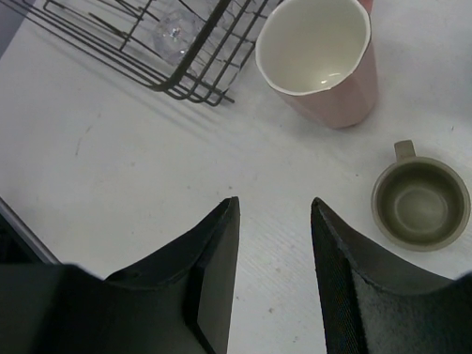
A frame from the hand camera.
1. If this photo were mirrored left-to-right, would the olive-brown mug at [419, 201] appear on the left or right of the pink cup at [321, 54]?
(A) right
(B) left
(B) left
2. Sliding a ruler held flat across the picture from its bottom edge upward, which of the olive-brown mug at [419, 201] or the pink cup at [321, 54] does the ruler reach first?
(A) the olive-brown mug
(B) the pink cup
(A) the olive-brown mug
3. If the camera swivels sideways, in which direction, left or right, does the pink cup at [321, 54] get centred before it is lost?
(A) right
(B) left
(A) right
4. If air were blown at the olive-brown mug at [419, 201] from the photo's middle outward, which way would the olive-brown mug at [419, 201] be pushed, left or right?
(A) left
(B) right
(B) right
5. If detections are sorted by top-left-origin y in descending order, which comes first, the olive-brown mug at [419, 201] or the pink cup at [321, 54]?
(A) the pink cup
(B) the olive-brown mug
(B) the olive-brown mug
